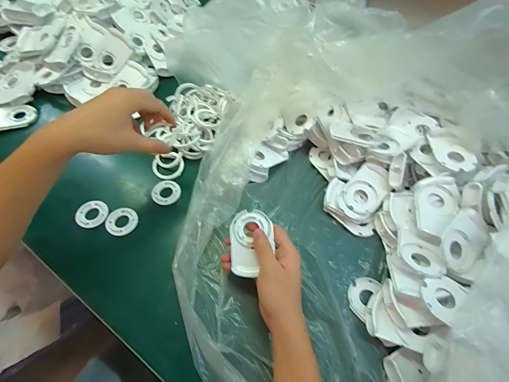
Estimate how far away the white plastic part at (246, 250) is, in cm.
35.8
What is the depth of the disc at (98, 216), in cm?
41.5
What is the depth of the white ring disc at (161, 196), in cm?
44.6
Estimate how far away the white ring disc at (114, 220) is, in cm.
41.2
